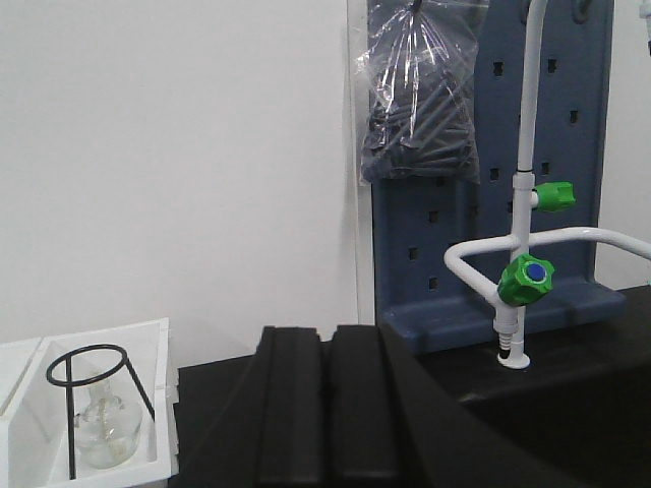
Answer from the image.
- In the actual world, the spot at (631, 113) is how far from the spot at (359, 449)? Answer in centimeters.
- Approximately 95.0 cm.
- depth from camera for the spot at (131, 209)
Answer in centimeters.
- Approximately 70.1 cm.
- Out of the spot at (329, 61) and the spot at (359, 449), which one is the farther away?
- The spot at (329, 61).
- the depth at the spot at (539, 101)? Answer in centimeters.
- Approximately 78.0 cm.
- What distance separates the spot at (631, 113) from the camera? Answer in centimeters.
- Approximately 85.0 cm.
